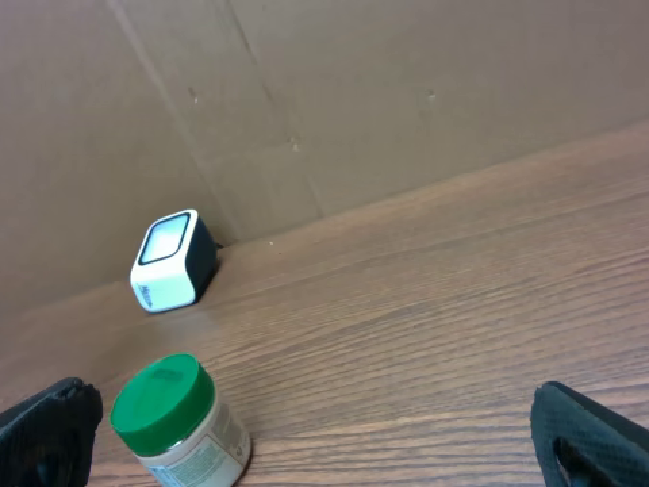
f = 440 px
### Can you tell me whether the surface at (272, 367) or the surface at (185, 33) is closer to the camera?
the surface at (272, 367)

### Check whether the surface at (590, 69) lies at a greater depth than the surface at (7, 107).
no

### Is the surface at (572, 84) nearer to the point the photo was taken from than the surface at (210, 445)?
no

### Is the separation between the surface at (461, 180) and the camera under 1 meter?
yes

